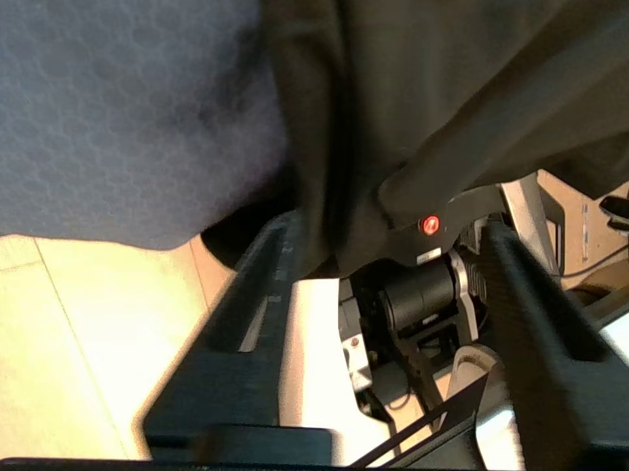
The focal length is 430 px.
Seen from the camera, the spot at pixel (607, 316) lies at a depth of 294 mm.
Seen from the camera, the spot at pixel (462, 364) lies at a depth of 389 mm.
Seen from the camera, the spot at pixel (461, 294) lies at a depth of 532 mm.
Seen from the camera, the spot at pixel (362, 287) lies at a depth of 522 mm.
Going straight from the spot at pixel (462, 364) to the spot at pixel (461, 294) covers 158 mm.
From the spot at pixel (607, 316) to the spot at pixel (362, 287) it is 277 mm.
